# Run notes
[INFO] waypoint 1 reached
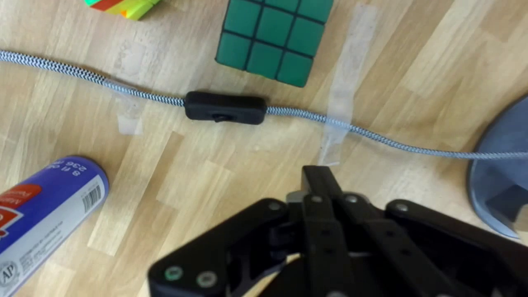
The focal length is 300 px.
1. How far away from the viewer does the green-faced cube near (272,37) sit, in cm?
16.8
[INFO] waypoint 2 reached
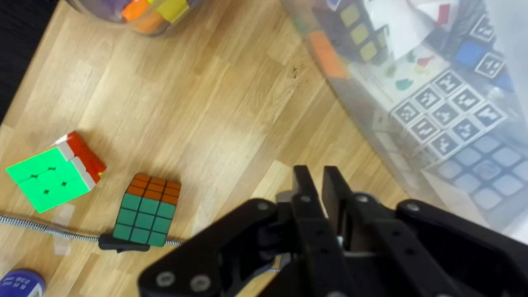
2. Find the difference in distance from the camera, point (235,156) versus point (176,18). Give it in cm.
9.9
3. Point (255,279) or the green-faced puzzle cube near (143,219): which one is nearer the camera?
point (255,279)
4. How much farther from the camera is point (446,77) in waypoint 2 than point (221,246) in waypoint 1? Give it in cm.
12.9
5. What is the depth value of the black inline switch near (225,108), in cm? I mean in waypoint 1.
21.6
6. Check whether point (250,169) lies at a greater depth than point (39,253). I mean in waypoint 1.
Yes.
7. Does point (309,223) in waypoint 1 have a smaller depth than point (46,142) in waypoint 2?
Yes.
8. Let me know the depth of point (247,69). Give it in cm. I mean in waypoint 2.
35.0
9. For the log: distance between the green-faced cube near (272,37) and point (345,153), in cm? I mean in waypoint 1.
12.5
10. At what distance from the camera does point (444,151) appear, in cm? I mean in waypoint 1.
25.1
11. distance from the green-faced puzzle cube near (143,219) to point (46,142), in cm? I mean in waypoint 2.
14.2
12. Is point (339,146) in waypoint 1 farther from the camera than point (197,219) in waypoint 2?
No.
